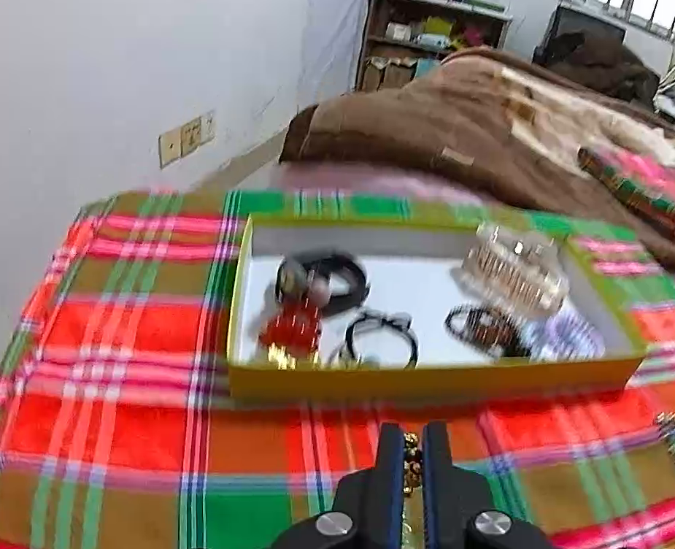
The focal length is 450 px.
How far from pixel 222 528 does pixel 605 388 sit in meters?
0.262

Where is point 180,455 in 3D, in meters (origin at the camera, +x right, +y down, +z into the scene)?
(-0.086, 0.092, 0.213)

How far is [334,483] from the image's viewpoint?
0.209 m

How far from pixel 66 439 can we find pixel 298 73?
172.1cm

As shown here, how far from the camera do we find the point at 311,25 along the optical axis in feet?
5.318

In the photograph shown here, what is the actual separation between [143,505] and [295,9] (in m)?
1.675

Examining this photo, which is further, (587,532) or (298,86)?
(298,86)

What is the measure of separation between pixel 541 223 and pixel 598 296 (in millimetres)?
145

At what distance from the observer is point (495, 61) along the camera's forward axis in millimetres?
1559

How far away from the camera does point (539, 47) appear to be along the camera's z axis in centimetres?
206.5

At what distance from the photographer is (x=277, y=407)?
0.244 meters

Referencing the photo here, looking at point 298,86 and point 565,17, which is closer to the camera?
point 298,86

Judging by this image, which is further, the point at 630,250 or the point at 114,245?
the point at 630,250

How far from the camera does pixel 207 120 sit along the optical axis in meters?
1.257

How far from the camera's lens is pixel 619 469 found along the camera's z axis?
215 millimetres

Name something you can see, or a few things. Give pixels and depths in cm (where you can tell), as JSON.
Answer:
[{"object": "gold bead chain", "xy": [412, 463]}, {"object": "folded plaid cloth", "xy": [666, 189]}, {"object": "yellow-green tray", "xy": [433, 375], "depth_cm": 24.0}]

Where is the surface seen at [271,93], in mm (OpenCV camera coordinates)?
(-258, -662, 1554)

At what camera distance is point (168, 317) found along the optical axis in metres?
0.292
